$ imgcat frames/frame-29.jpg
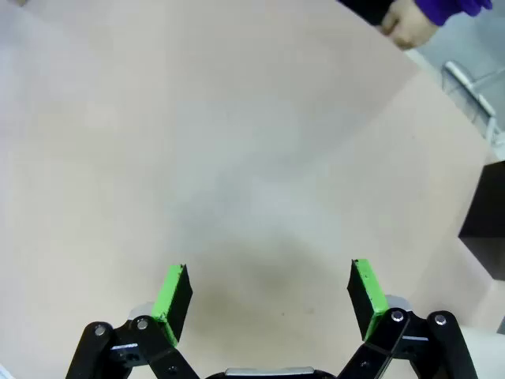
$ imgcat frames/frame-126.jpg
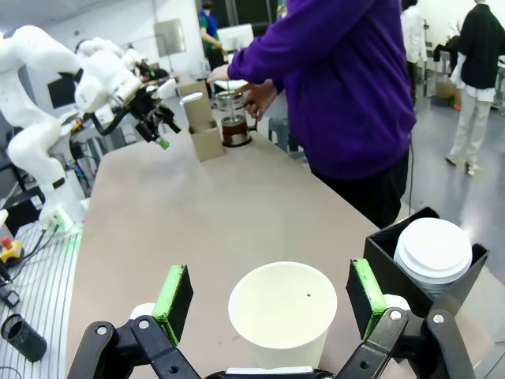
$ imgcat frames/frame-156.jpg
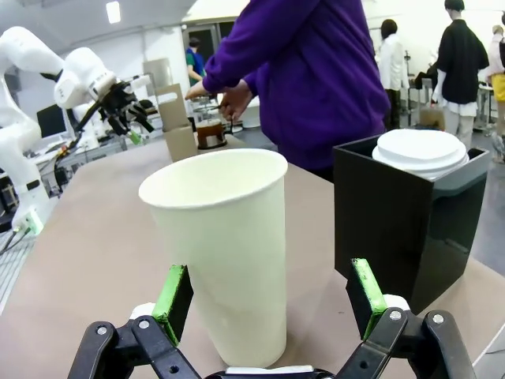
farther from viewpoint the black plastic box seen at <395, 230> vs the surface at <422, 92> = surface at <422, 92>
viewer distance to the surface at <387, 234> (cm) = 21.4
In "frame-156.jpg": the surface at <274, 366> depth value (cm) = 20.9
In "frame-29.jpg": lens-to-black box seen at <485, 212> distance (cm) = 25.1
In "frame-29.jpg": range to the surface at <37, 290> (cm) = 22.1
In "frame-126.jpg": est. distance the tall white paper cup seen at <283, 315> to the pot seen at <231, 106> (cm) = 72.7
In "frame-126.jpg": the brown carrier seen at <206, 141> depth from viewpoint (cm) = 84.6
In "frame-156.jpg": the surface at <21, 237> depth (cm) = 74.3
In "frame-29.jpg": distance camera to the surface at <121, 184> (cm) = 24.2
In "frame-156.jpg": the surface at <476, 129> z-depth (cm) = 367.0
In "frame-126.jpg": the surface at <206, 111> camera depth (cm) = 88.6
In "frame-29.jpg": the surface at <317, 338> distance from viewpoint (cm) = 25.0
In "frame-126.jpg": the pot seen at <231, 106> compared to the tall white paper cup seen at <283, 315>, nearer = tall white paper cup
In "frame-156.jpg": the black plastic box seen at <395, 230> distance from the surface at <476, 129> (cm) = 516.4
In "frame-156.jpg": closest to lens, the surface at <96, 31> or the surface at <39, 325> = surface at <39, 325>
